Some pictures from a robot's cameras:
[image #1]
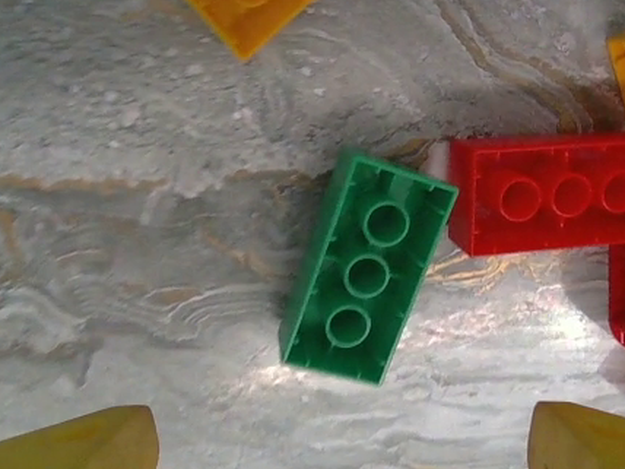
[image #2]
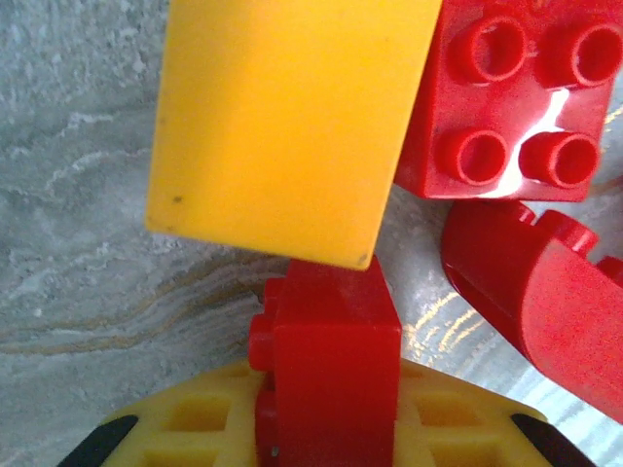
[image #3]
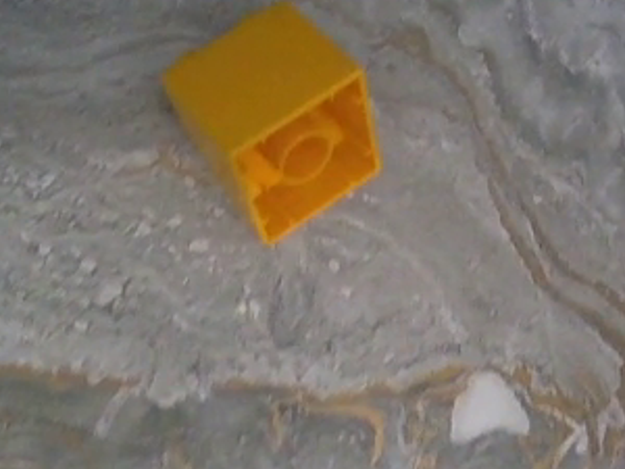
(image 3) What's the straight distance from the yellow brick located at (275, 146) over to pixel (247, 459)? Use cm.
7 centimeters
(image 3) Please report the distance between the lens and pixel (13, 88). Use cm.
18 centimeters
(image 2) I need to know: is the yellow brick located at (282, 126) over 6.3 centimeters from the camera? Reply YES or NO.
NO
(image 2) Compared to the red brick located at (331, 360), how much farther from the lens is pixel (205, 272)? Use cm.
3 centimeters
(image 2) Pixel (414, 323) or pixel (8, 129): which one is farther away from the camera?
pixel (414, 323)
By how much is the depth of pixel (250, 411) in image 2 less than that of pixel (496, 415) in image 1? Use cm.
14 centimeters
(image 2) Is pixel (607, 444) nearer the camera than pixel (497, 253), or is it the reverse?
pixel (497, 253)
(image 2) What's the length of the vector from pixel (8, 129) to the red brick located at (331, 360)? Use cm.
8 centimeters
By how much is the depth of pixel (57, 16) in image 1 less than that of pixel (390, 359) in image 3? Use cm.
4 centimeters
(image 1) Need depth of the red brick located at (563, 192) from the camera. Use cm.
17 centimeters
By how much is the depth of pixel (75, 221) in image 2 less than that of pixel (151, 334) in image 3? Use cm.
10 centimeters
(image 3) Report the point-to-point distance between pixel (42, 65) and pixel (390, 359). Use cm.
10 centimeters
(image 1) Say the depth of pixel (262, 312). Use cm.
19 centimeters
